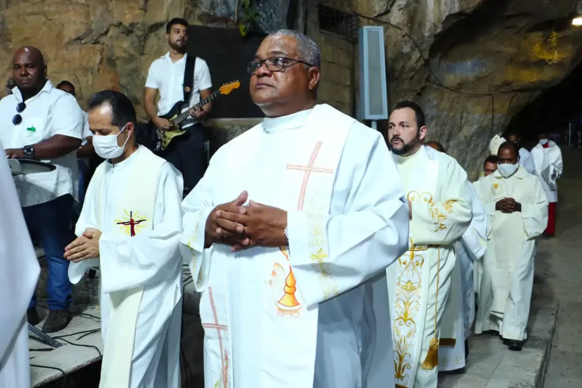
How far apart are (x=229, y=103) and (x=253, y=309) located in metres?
5.87

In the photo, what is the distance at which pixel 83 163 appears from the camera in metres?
6.25

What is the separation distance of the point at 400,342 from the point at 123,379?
1850 mm

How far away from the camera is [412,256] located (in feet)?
13.3

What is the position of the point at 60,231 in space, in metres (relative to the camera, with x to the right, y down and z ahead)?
(-1.72, 0.28, 4.44)

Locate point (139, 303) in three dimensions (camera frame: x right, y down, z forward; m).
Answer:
(-0.81, 0.59, 3.20)

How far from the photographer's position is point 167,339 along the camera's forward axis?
3.43m

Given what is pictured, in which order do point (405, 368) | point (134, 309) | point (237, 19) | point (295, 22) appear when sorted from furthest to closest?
point (295, 22)
point (237, 19)
point (405, 368)
point (134, 309)

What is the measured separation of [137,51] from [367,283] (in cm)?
675

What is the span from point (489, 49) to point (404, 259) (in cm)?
996

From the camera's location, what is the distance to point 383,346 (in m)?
2.51

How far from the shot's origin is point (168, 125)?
5.88 metres

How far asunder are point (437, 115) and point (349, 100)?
261cm

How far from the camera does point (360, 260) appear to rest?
2.13 meters

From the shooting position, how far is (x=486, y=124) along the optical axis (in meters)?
12.7

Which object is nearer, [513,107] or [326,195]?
[326,195]

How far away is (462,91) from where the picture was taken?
503 inches

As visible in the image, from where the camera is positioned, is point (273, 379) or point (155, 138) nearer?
point (273, 379)

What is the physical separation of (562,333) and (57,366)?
557cm

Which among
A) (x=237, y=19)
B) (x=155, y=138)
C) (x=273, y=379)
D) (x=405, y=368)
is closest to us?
(x=273, y=379)

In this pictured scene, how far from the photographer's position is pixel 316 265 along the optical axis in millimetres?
2146

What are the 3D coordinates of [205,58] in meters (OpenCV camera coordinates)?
(-1.12, -1.77, 7.79)

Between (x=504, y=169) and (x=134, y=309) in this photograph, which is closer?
(x=134, y=309)
